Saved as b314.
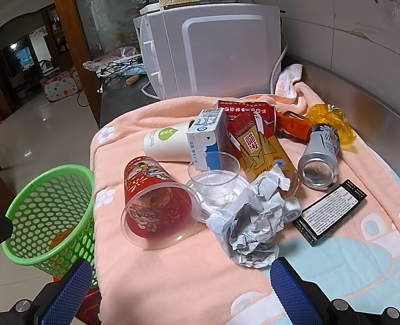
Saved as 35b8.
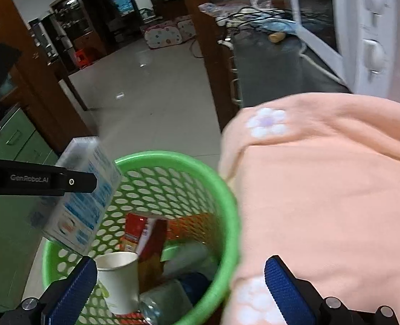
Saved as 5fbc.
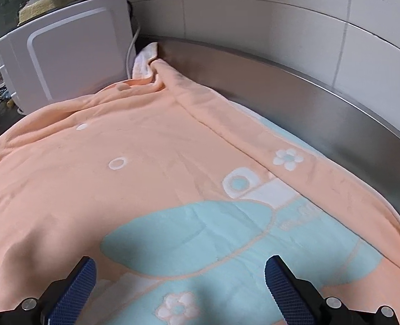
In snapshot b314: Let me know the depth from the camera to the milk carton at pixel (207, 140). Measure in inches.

11.6 in

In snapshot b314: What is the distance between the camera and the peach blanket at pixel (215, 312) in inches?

7.2 in

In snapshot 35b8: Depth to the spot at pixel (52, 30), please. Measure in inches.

134.7 in

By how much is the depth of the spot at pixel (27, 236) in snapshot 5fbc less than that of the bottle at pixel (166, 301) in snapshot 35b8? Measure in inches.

1.9 in

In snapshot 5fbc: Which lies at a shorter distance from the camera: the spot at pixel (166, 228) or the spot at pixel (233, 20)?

the spot at pixel (166, 228)

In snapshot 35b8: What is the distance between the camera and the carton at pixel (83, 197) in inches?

6.9 in

